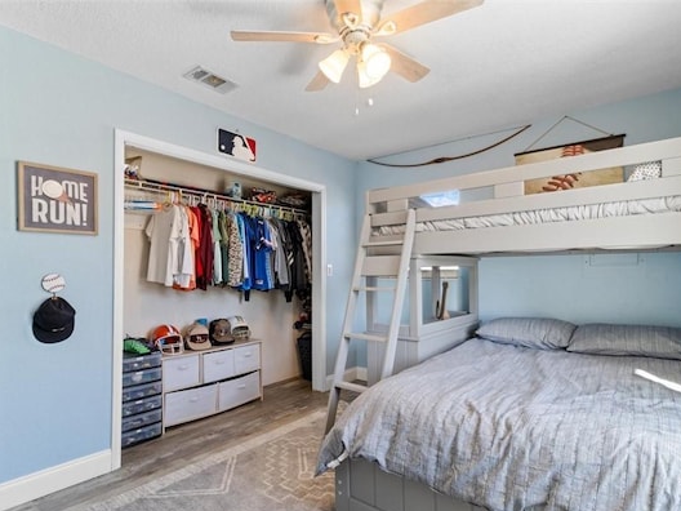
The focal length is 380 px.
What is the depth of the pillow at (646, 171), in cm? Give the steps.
Endpoints: (628, 176), (662, 171)
True span ~ 16.5 cm
Span in pixels = sqrt((662 - 628)**2 + (176 - 171)**2) = 34 px
Distance = focal length * true span / span in pixels = 380 * 16.5 / 34 = 184.4 cm
